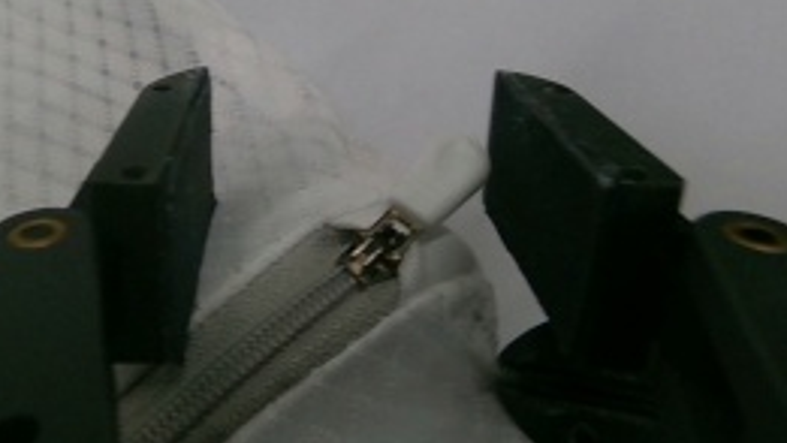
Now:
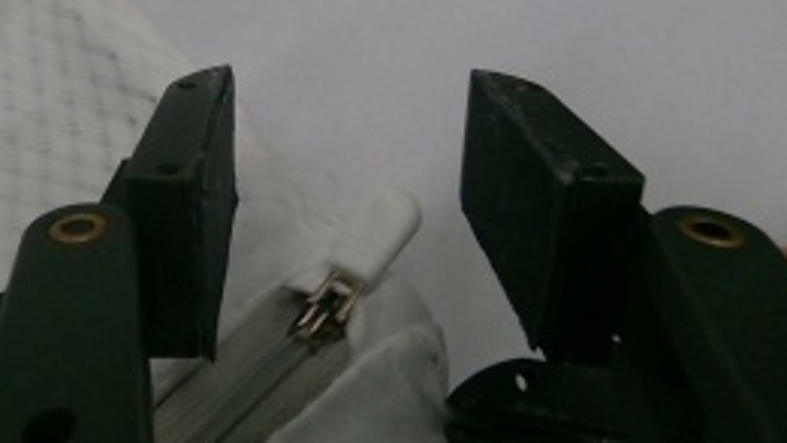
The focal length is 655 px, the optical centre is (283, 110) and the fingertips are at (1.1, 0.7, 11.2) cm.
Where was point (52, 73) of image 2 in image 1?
[84, 18]
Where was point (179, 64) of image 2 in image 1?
[214, 13]
